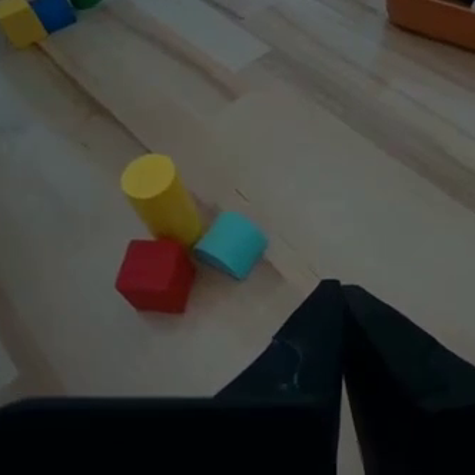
If paper is unrolled rightward across the image from beyond both, which of the red block at (155, 281) or the rounded blue block at (231, 246) vanishes under it second?
[A] the rounded blue block
[B] the red block
A
To focus on the rounded blue block at (231, 246) instead of the blue cube at (53, 9), should a photographer set the lens farther or nearer?
[A] nearer
[B] farther
A
With fake shallow focus locked on the nearest part of the scene, which of the rounded blue block at (231, 246) or the blue cube at (53, 9) would look crisper?
[A] the blue cube
[B] the rounded blue block
B
Which side of the blue cube at (53, 9) would you tap to send it toward the middle of the picture, right or left?
[A] right
[B] left
B
From the camera's view, is the claim 'the blue cube at (53, 9) is not right of the rounded blue block at (231, 246)' mistaken?
[A] no
[B] yes
A
